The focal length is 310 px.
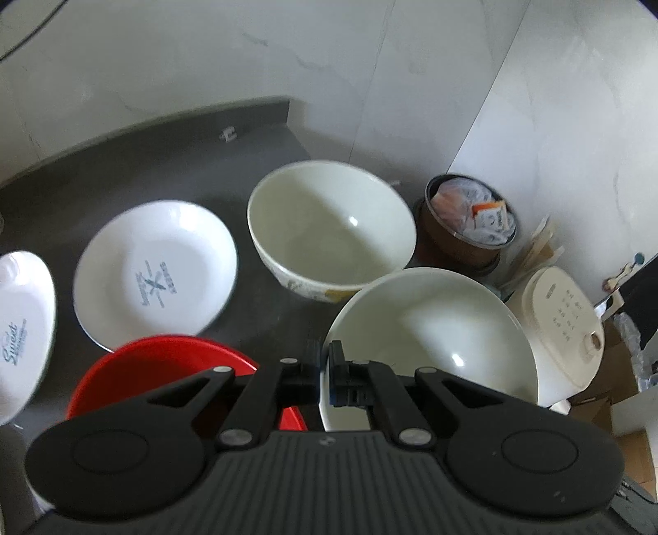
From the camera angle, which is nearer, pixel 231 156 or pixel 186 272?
pixel 186 272

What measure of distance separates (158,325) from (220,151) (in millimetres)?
272

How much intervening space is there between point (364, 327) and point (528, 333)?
0.966 ft

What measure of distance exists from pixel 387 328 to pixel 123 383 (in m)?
0.19

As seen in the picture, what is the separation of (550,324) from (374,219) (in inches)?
11.52

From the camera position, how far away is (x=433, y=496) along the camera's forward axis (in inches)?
1.61

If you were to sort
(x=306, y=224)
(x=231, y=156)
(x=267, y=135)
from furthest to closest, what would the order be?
1. (x=267, y=135)
2. (x=231, y=156)
3. (x=306, y=224)

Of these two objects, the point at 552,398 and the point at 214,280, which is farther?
the point at 552,398

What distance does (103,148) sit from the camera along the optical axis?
0.33 metres

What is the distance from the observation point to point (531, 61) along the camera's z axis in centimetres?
45.7

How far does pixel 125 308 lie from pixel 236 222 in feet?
0.51

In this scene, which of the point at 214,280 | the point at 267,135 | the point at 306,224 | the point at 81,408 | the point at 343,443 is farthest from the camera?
the point at 267,135

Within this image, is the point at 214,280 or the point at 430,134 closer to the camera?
the point at 214,280

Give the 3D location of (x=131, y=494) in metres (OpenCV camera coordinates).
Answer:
(-0.035, 0.039, 0.036)

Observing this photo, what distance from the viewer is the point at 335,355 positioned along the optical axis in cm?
12.3

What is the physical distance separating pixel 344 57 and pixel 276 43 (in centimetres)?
12.3

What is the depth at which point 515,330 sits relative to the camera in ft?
0.59

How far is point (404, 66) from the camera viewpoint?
0.47 meters

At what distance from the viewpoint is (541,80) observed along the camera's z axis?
46.0cm

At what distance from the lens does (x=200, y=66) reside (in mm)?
324

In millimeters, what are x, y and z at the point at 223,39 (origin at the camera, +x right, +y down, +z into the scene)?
(-139, -320, 306)

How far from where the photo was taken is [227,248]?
280mm

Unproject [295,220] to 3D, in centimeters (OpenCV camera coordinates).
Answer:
(-3.1, -5.8, 31.4)
